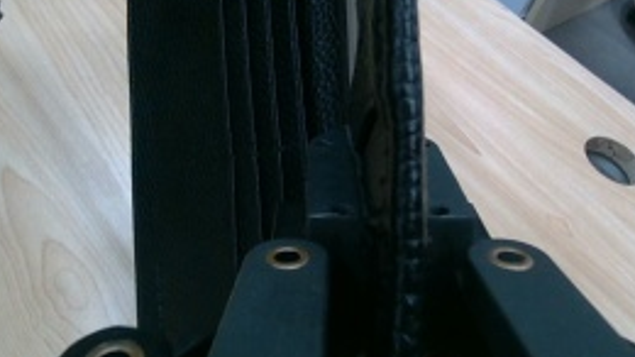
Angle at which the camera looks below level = 51 deg
